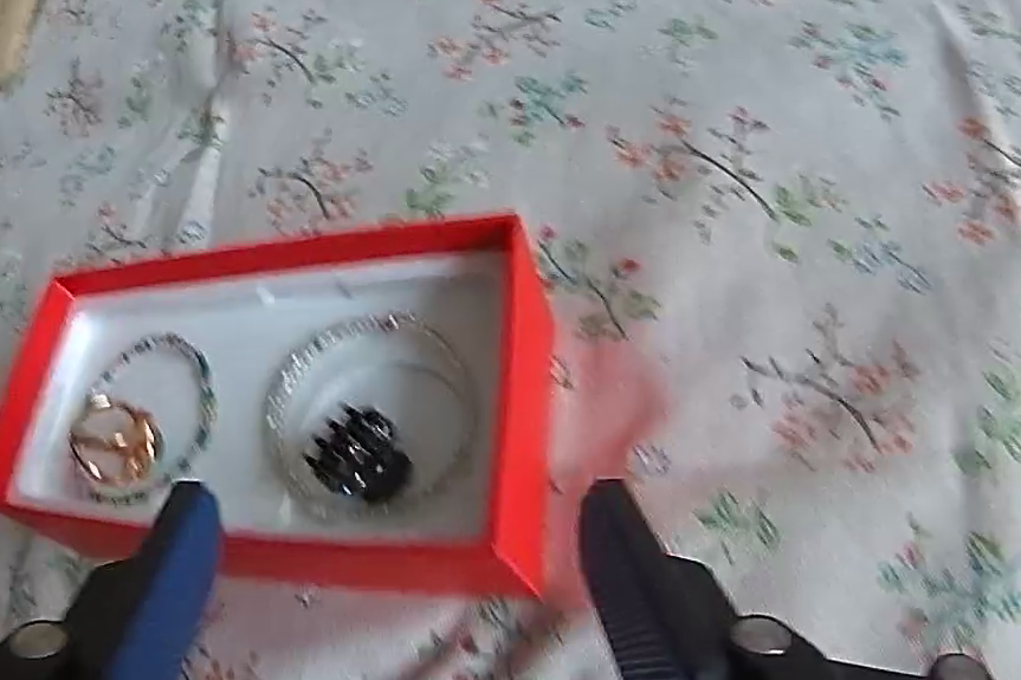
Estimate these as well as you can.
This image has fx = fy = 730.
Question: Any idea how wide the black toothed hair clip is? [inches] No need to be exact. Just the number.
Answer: 1

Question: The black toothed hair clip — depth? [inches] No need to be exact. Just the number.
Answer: 7

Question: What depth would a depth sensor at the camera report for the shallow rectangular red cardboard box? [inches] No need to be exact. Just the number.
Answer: 7

